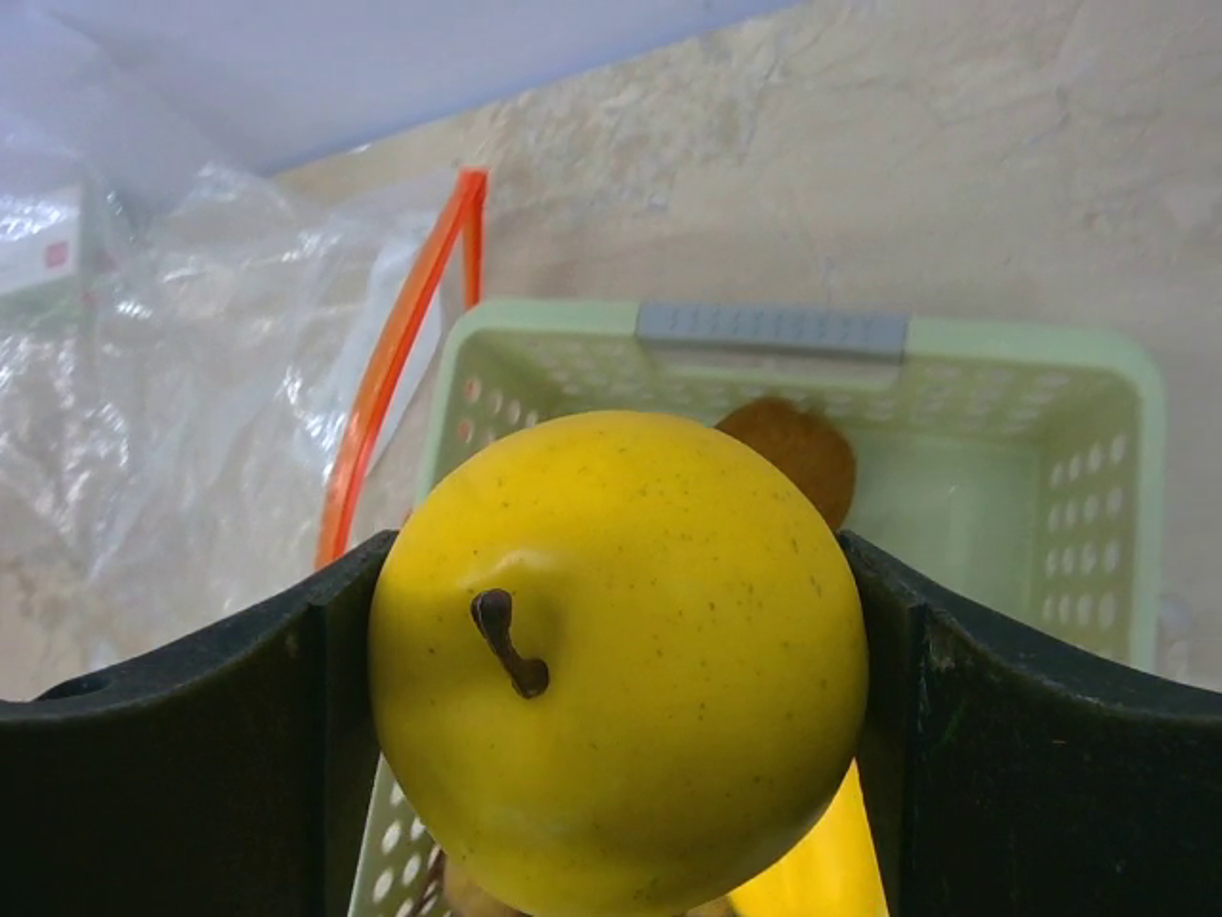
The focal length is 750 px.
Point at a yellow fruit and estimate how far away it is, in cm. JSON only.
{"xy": [617, 755], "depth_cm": 9.4}
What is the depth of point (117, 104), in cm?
32.9
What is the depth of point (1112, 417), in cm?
20.5
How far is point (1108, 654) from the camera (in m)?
0.193
